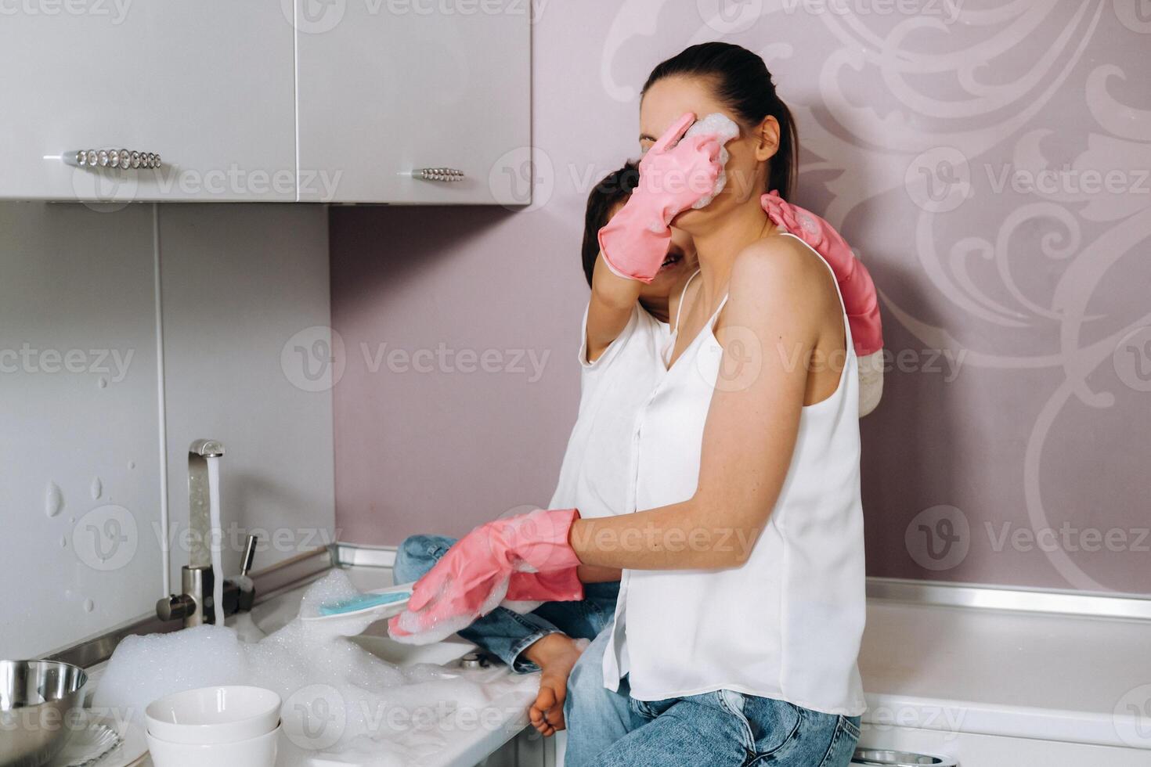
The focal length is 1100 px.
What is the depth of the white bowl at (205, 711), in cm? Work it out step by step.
Opposite edges: (145, 722), (281, 708)
True size ≈ 12.0 cm
Size in pixels = √((281 − 145)² + (722 − 708)²) = 137 px
Depth = focal length × true size ÷ size in pixels = 1100 × 12.0 ÷ 137 = 96.4 cm
